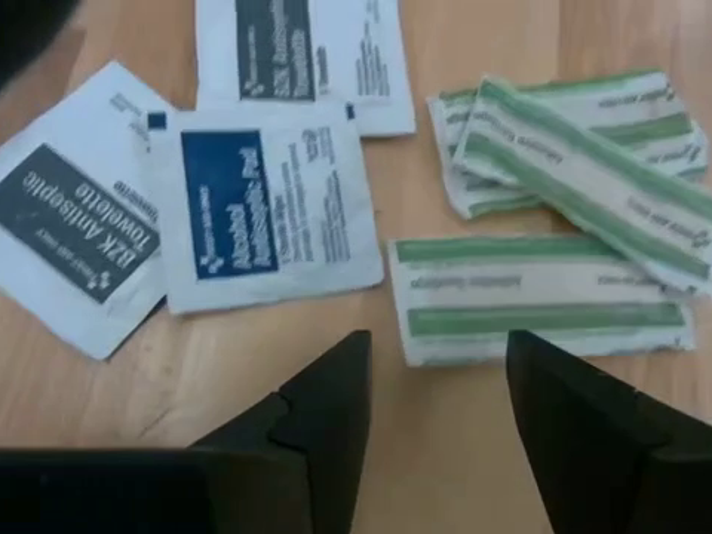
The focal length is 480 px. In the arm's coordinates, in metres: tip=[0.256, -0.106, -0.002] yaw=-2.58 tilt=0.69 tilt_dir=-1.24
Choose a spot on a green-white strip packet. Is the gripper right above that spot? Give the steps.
Green-white strip packet: pixel (552, 287)
Spot straight below the gripper: (436, 359)
Error right in the image ≈ 0.032 m
Error up in the image ≈ 0.019 m
Image right, in the arm's axes = (cos(yaw), sin(yaw)) = (cos(-2.58), sin(-2.58)) = (-0.846, -0.533)
Image up, in the arm's axes = (-sin(yaw), cos(yaw)) = (0.533, -0.846)
Move = error right * image right + error up * image up = 0.032 * (-0.846, -0.533) + 0.019 * (0.533, -0.846) = (-0.017, -0.033) m
Target = tip + move = (0.256, -0.106) + (-0.017, -0.033) = (0.239, -0.139) m
Length of the move = sqrt((-0.017)^2 + (-0.033)^2) = 0.037 m
Lined up (within 0.02 m)? 0.037 >= 0.02, so no
